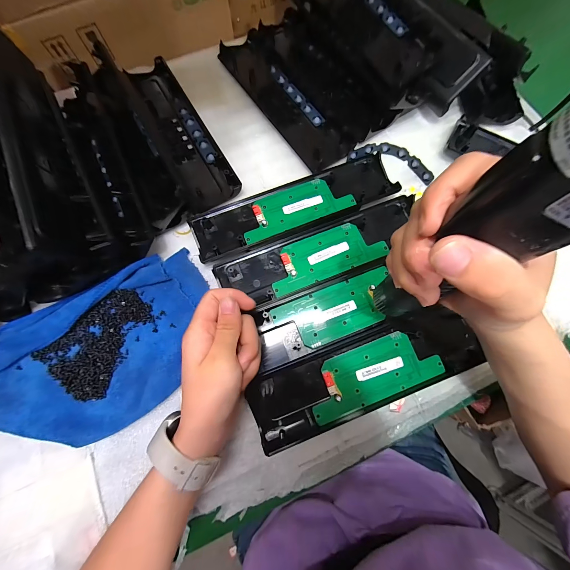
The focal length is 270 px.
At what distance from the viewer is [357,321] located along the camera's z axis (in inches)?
11.39

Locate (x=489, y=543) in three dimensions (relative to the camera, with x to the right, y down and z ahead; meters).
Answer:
(0.166, 0.210, 0.221)

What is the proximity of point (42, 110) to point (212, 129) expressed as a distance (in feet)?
0.567

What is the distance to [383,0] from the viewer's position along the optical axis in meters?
0.353

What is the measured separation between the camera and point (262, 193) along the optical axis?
343 millimetres

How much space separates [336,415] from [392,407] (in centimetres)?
6.0

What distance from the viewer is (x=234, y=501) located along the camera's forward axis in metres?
0.256

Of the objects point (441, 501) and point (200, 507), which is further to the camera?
point (441, 501)

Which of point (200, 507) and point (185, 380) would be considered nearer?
point (185, 380)

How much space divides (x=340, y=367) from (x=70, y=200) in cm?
31.4

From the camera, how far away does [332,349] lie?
0.931 feet

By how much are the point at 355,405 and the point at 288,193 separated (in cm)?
24.8

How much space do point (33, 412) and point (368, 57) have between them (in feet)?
1.792

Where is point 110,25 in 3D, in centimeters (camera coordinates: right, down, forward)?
(-43.8, -65.0, 68.3)

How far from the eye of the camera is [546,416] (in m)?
0.204

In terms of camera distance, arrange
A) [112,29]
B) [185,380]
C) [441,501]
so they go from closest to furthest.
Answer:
[185,380] < [441,501] < [112,29]

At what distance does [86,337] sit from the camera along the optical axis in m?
0.291

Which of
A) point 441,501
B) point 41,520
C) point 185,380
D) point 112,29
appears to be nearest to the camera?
point 185,380

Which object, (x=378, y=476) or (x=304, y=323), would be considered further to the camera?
(x=378, y=476)

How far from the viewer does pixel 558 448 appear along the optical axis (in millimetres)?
216

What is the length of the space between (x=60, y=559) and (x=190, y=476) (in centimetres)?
17.0

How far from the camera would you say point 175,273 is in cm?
30.4

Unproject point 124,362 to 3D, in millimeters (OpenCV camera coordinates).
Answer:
(-167, 80, 283)
